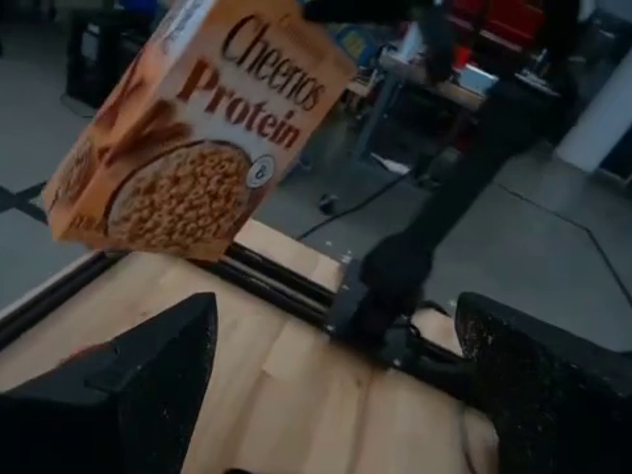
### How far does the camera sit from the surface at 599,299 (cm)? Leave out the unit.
325.4

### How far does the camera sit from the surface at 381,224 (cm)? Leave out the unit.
298.8

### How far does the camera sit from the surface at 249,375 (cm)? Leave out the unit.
52.6

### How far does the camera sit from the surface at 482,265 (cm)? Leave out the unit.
300.4

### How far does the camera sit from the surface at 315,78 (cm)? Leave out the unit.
38.6

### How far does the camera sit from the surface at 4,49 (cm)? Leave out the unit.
304.5

